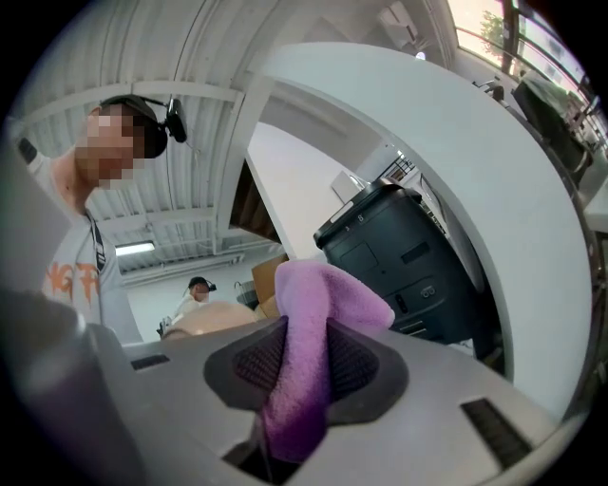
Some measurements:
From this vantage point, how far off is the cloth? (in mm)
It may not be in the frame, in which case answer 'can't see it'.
90 mm.
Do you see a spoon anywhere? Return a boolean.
False
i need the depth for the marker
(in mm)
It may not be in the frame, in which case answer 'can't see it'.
can't see it
